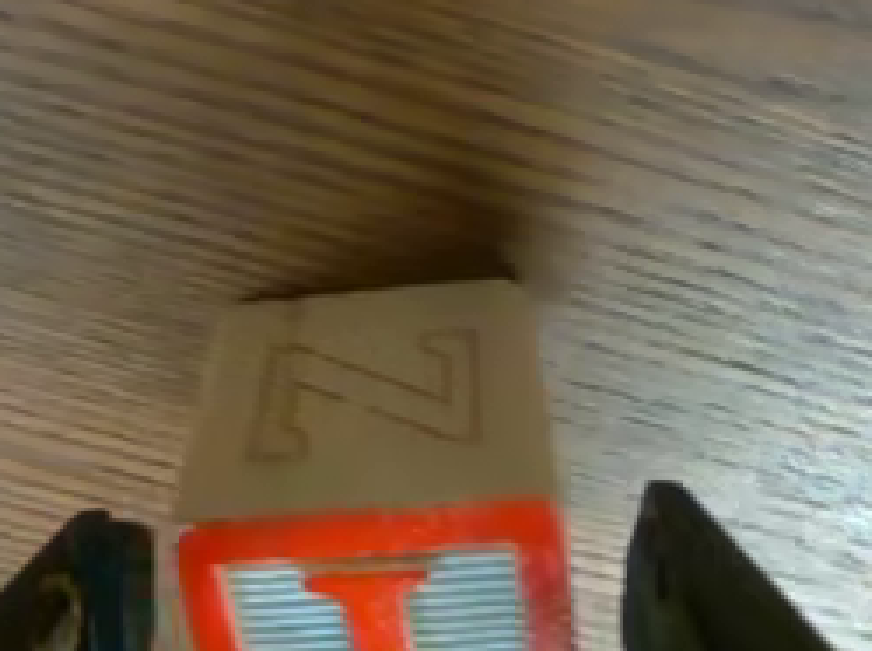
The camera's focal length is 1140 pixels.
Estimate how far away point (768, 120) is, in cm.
10.0
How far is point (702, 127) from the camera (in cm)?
10.1
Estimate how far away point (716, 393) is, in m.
0.113
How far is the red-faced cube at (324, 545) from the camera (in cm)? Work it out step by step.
True size: about 2.9 cm
Edges: (178, 561), (558, 521)
Size in the image = sqrt((558 - 178)^2 + (561 - 521)^2) = 382 px
Depth = focal length * true size / size in the image = 1140 * 2.9 / 382 = 8.7 cm
